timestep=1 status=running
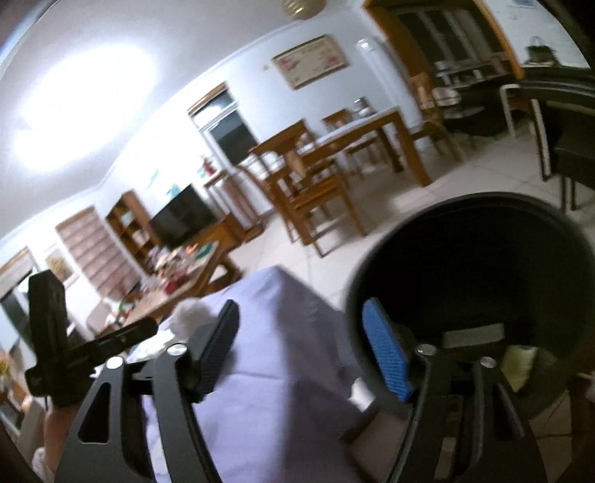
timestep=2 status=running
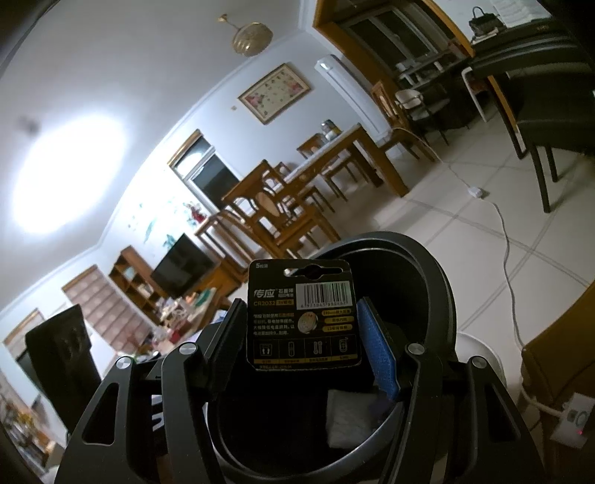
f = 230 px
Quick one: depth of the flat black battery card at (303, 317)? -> 12 centimeters
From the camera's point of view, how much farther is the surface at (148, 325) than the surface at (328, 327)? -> 361 centimeters
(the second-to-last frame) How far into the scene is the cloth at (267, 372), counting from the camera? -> 21 centimeters
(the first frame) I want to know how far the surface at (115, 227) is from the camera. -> 341 centimeters
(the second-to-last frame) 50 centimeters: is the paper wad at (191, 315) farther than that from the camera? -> no
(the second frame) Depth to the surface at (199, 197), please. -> 367 centimeters
